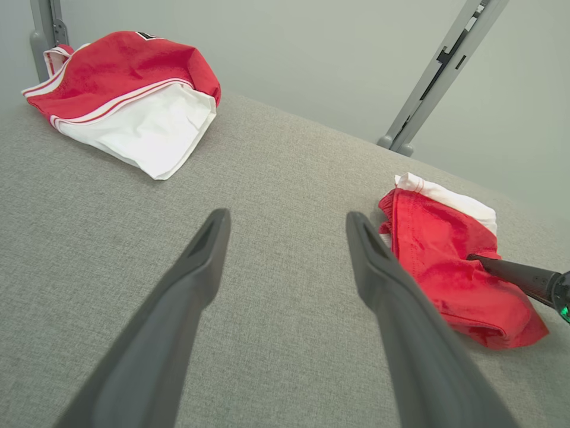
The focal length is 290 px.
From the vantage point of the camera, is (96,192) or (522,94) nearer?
(96,192)

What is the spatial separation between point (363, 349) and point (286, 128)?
1.012ft

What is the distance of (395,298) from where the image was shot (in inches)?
2.82

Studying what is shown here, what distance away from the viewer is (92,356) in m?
0.181

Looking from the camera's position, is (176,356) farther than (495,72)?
No

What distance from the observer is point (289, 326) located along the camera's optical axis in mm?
229

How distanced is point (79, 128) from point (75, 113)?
36mm

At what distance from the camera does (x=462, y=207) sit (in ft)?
0.985

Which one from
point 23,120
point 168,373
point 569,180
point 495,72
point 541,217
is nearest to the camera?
point 168,373

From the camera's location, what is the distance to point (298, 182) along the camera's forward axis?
0.339m

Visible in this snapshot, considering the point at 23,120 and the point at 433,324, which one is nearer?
the point at 433,324

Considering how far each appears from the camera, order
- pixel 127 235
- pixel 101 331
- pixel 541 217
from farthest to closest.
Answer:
pixel 541 217, pixel 127 235, pixel 101 331

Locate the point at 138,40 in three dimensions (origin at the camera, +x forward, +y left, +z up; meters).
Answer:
(0.319, 0.169, 0.200)

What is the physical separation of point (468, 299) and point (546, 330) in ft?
0.303

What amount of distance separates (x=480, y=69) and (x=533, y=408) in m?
0.748

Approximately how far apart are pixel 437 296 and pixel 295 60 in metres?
0.691

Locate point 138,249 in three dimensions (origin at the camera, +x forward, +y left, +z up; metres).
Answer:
(0.230, 0.117, -0.029)

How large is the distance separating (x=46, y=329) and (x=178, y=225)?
4.53 inches

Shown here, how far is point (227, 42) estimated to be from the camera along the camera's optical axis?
733 mm

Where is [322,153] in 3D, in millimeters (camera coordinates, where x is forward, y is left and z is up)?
(402, -52, 85)

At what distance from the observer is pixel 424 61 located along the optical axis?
27.86 inches

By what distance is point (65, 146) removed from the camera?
0.279 m

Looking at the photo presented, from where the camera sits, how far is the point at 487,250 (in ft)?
1.009
